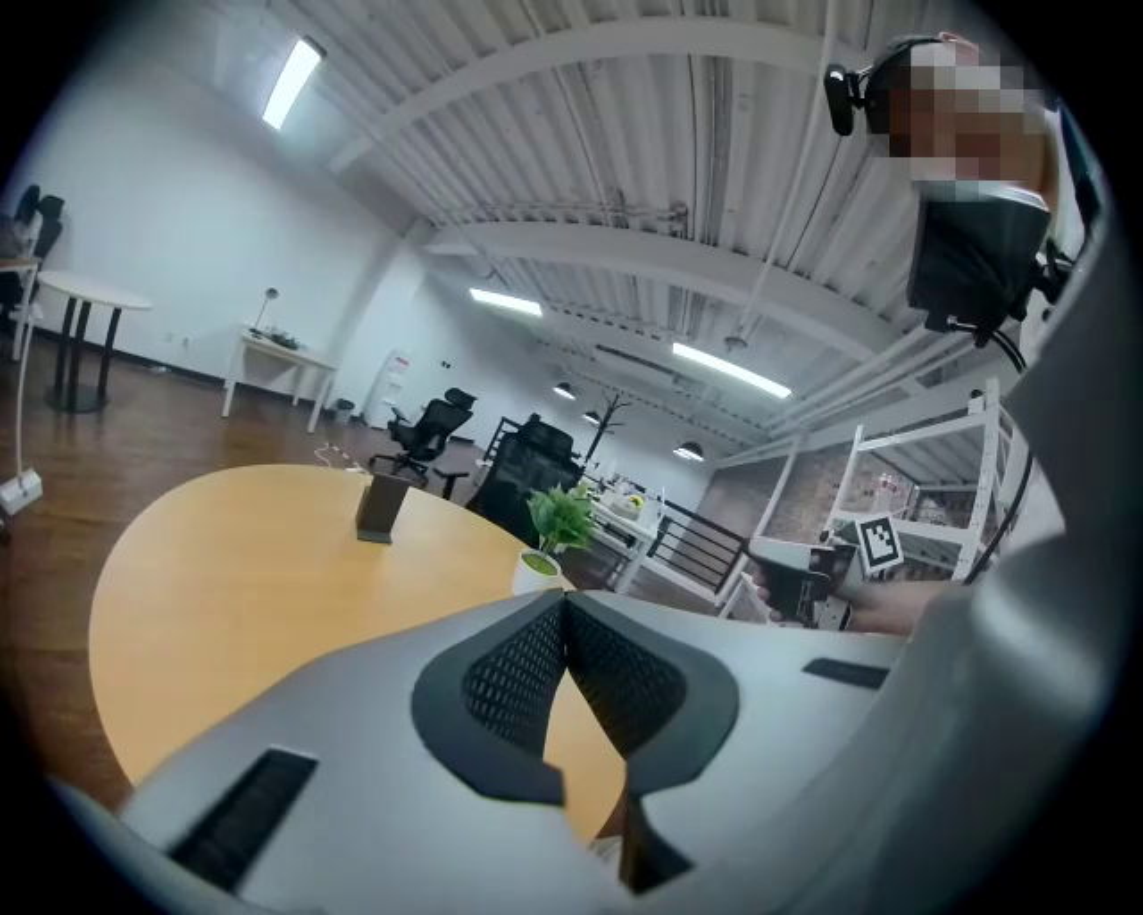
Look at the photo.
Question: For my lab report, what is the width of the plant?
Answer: Close to 13.4 cm.

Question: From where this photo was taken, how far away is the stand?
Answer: I'd estimate 52.5 cm.

